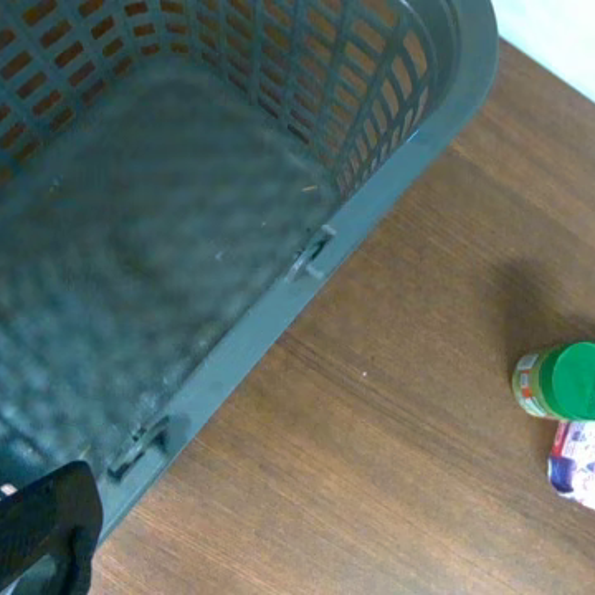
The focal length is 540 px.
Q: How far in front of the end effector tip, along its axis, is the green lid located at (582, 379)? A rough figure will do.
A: About 30 cm
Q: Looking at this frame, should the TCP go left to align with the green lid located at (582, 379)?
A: No
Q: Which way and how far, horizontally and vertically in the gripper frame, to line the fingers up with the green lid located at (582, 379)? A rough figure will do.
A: 18 cm to the right, then 19 cm down
